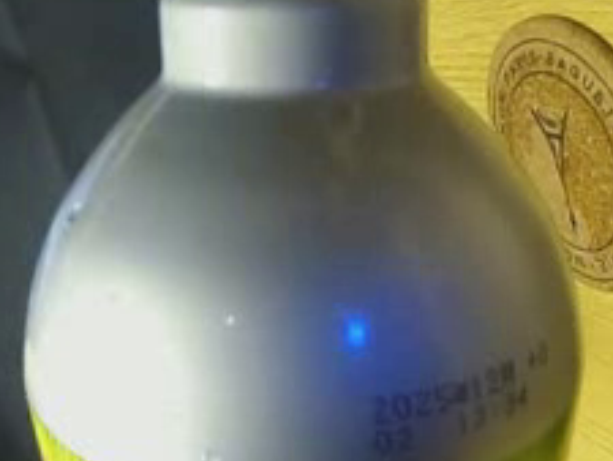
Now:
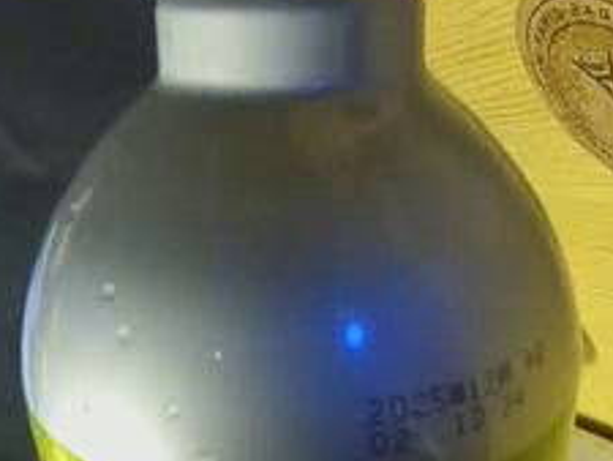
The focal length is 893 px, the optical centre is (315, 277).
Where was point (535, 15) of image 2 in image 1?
[512, 53]
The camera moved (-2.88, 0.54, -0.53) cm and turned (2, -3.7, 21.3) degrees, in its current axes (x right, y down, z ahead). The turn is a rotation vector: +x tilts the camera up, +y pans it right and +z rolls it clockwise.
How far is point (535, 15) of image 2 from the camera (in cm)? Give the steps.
In image 1: (512, 53)
Lens distortion: too large to triangulate
Depth by eye ~ 32.9 cm
